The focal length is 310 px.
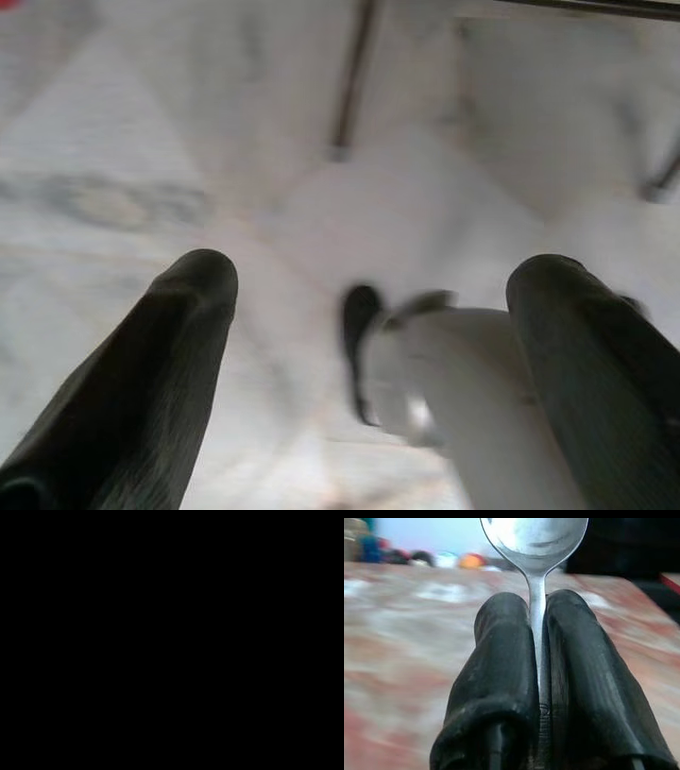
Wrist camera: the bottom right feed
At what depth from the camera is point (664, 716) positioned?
312 millimetres

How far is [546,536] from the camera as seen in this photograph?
113 millimetres

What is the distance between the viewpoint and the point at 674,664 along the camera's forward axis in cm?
41.2

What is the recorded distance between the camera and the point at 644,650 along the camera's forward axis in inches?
17.44

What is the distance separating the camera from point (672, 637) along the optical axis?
48.9 cm

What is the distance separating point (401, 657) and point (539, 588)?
0.331 m

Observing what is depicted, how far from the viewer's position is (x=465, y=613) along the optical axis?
543 millimetres

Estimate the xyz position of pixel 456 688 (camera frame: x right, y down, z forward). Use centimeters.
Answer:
(-1.2, 1.0, 6.9)

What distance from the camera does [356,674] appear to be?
364mm

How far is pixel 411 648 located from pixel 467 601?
8.04 inches

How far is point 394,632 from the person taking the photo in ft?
1.537

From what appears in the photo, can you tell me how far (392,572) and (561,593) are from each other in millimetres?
796

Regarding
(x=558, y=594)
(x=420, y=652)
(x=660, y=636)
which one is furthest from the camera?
(x=660, y=636)

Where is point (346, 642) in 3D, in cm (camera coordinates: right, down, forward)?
(-22.6, -0.2, 43.4)

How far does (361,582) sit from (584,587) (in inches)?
19.88

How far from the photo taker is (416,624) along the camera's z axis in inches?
19.44

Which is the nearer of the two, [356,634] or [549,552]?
[549,552]

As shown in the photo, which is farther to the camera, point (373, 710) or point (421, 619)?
point (421, 619)

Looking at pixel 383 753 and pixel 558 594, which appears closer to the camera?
pixel 558 594

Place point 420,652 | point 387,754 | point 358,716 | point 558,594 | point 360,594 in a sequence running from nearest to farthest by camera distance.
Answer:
point 558,594 → point 387,754 → point 358,716 → point 420,652 → point 360,594

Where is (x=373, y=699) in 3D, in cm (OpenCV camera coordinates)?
(-14.1, 5.7, 32.3)

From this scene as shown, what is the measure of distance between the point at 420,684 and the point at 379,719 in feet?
0.209
